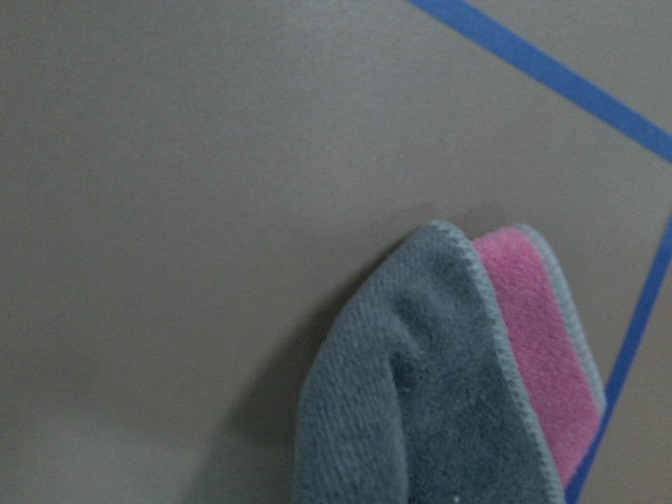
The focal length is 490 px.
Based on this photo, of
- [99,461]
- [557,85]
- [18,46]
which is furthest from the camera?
[557,85]

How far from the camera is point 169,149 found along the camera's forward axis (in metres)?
0.14

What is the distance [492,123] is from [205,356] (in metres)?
0.12

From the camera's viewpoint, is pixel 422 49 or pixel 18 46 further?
pixel 422 49

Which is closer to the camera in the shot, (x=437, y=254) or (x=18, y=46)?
(x=18, y=46)

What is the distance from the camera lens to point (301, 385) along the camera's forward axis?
163 mm

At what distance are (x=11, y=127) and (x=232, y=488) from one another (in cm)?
12.6

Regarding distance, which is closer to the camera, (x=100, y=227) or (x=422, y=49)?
(x=100, y=227)

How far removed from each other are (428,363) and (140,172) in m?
0.10

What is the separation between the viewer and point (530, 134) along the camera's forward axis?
0.582 feet

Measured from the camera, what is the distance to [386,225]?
164mm

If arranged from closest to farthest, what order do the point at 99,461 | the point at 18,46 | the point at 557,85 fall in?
1. the point at 18,46
2. the point at 99,461
3. the point at 557,85

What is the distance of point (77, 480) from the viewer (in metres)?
0.14

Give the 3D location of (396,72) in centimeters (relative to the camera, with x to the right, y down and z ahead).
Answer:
(1.9, -5.7, 15.7)

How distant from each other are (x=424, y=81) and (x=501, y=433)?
0.388ft

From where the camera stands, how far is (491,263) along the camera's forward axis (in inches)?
6.32

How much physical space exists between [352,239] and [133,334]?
0.239ft

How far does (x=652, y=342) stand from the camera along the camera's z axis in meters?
0.21

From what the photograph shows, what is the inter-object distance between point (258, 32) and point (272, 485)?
0.477ft

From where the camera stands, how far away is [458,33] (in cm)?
16.2

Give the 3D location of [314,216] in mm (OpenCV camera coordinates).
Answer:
(-7, -11, 155)

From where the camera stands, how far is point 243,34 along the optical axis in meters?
0.14

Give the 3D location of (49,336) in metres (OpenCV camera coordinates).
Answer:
(-0.080, 0.024, 0.136)
